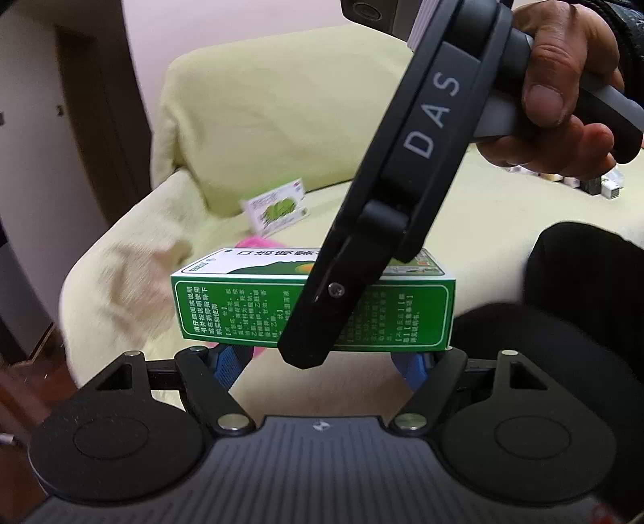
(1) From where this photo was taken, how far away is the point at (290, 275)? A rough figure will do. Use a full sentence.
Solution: The depth of the point at (290, 275) is 104 mm.
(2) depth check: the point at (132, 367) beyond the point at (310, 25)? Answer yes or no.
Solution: no
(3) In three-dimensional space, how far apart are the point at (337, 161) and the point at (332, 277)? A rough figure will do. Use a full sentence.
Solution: The straight-line distance between the point at (337, 161) and the point at (332, 277) is 698 mm.
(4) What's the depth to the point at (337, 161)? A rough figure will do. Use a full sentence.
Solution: Measured from the camera, the point at (337, 161) is 727 mm away.
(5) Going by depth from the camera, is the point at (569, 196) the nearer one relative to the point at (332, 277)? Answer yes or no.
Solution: no
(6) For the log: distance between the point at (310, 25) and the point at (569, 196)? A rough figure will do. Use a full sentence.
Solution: Measured point to point, the point at (310, 25) and the point at (569, 196) are 900 mm apart.
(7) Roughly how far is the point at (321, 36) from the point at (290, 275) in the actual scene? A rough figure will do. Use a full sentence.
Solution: The straight-line distance between the point at (321, 36) and the point at (290, 275) is 796 mm.
